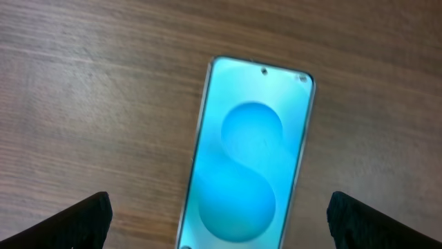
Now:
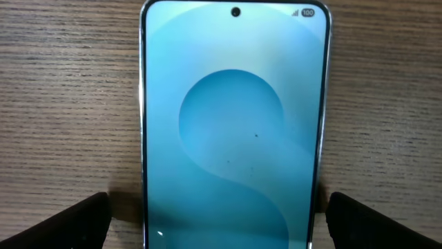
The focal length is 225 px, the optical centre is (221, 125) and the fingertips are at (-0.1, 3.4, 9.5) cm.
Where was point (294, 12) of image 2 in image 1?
[296, 77]
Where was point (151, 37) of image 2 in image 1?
[215, 77]
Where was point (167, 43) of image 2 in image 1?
[224, 83]
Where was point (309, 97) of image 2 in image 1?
[297, 125]
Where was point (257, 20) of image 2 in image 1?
[275, 78]
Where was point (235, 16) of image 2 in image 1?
[264, 74]
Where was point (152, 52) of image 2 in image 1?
[214, 86]
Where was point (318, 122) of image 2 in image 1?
[301, 140]
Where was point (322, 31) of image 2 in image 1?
[309, 89]
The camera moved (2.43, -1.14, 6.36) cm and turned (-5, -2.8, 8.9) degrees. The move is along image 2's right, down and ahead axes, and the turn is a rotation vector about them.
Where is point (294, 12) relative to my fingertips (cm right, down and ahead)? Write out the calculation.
Match in image 1: (296, 77)
Lens distortion: small
With the camera's turn undone = (296, 77) rotated by (5, 2.8, -8.9) degrees = (300, 43)
Parallax in y = 43 − 12 = 31 px
Pixels from centre = 43 − 125 = -82 px
Depth = (focal length × move down − pixels from centre × move ahead) / parallax = (225 × (-1.14) − (-82) × 6.36) / 31 = (-256.5 − (-521.52)) / 31 = 265.02 / 31 = 8.5 cm
Right of the camera = (x − centre x) × depth / focal length = (294 − 221) × 8.5 / 225 = 2.8 cm
Down from the camera = (y − centre y) × depth / focal length = (12 − 125) × 8.5 / 225 = -4.3 cm
From the fingertips = (right, down, depth) − fingertips = (2.8, -4.3, 8.5) − (-0.1, 3.4, 9.5) = (2.9, -7.7, -1.0) cm
If I closed now, would that point be between the fingertips? no
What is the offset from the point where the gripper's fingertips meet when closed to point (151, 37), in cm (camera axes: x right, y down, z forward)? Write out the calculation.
Match in image 1: (215, 77)
Lens distortion: small
With the camera's turn undone = (215, 77) rotated by (5, 2.8, -8.9) degrees = (217, 57)
Parallax in x = 217 − 151 = 66 px
Pixels from centre = 217 − 221 = -4 px
Depth = (focal length × move right − pixels from centre × move ahead) / parallax = (225 × 2.43 − (-4) × 6.36) / 66 = (546.75 − (-25.44)) / 66 = 572.19 / 66 = 8.7 cm
Right of the camera = (x − centre x) × depth / focal length = (151 − 221) × 8.7 / 225 = -2.7 cm
Down from the camera = (y − centre y) × depth / focal length = (37 − 125) × 8.7 / 225 = -3.4 cm
From the fingertips = (right, down, depth) − fingertips = (-2.7, -3.4, 8.7) − (-0.1, 3.4, 9.5) = (-2.6, -6.8, -0.8) cm
If I closed now, would that point be between the fingertips? no
